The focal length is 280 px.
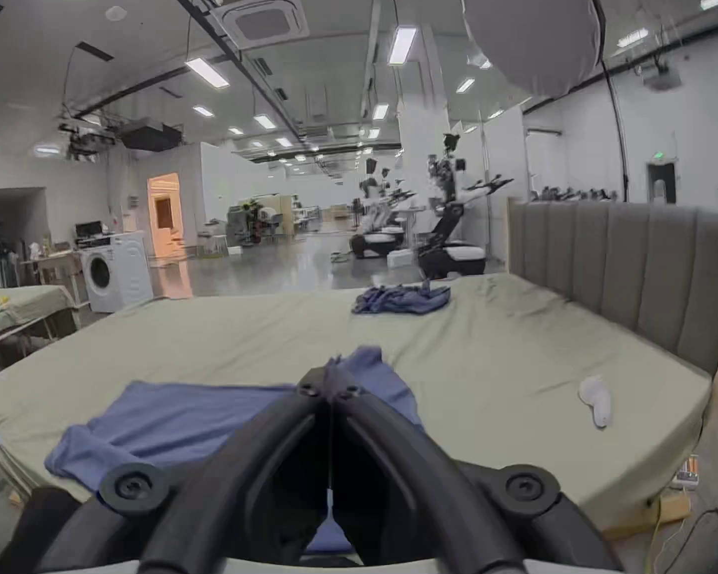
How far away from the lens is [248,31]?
235.7 centimetres

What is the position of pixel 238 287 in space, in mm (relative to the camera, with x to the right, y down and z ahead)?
(-1552, 32, 3449)

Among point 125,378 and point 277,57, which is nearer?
point 125,378

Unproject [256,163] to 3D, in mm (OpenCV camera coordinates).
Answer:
(-3121, -3773, 7768)

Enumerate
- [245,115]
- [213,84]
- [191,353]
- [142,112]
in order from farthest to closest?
[245,115], [142,112], [213,84], [191,353]

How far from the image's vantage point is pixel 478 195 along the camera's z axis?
252.4 cm

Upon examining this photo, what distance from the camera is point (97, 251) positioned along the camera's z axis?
6.851 ft

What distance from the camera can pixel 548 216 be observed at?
947 mm

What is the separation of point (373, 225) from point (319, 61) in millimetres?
5509

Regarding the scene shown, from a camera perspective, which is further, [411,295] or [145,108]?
[145,108]

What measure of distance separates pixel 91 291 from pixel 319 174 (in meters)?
7.06

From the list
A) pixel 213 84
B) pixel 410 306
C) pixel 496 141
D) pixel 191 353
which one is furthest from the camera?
pixel 213 84

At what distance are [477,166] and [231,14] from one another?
372.9 cm

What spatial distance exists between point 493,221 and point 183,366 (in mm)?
3676

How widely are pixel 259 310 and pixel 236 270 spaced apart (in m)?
3.71

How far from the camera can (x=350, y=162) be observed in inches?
314.53

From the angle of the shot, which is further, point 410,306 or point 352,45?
point 352,45

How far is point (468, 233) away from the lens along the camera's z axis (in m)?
4.28

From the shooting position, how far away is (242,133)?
24.561 feet

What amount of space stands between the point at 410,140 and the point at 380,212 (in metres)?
2.80

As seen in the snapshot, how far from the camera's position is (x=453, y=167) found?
2.50 meters

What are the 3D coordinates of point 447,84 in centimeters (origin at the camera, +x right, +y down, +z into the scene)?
(305.4, -636.3, 732.1)

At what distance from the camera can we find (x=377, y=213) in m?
4.38
